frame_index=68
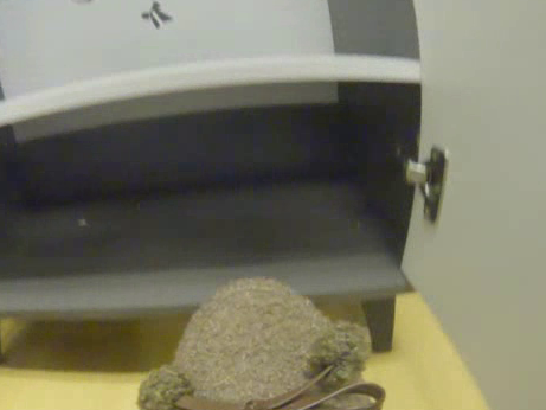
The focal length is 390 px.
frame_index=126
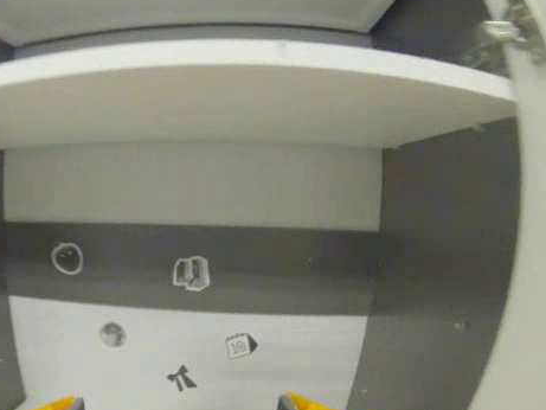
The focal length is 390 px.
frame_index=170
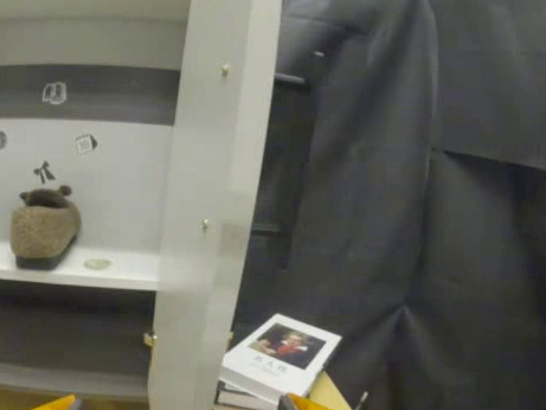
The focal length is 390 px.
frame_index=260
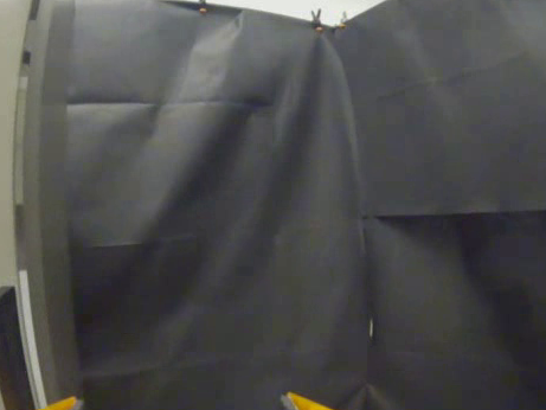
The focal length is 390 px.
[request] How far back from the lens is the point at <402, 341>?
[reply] Measured from the camera, the point at <402, 341> is 94.0 centimeters away.
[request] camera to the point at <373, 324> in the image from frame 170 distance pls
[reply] From where the picture was taken, the point at <373, 324> in the image from frame 170 is about 119.7 centimeters away.
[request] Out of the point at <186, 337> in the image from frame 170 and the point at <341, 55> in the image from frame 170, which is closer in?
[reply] Looking at the point at <186, 337> in the image from frame 170 and the point at <341, 55> in the image from frame 170, what sits nearer the lens is the point at <186, 337> in the image from frame 170.
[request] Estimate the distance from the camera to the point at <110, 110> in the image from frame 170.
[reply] The camera depth at the point at <110, 110> in the image from frame 170 is 63.3 centimeters.
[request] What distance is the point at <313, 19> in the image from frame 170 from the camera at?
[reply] The camera is separated from the point at <313, 19> in the image from frame 170 by 98.7 centimeters.
